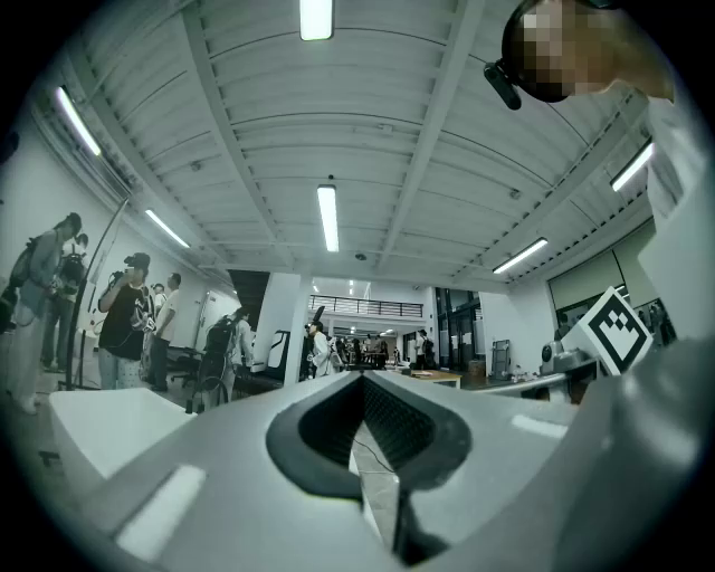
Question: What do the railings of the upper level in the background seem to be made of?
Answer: Metal

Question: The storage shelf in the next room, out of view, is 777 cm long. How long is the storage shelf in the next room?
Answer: 777 cm

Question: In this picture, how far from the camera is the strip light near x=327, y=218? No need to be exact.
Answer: Approx. 1.9 m

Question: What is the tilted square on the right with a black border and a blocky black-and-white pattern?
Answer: It is a fiducial marker, a printed tag that cameras can detect.

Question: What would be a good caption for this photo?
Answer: A fisheye view from a gripper in a busy indoor hall with people standing around.

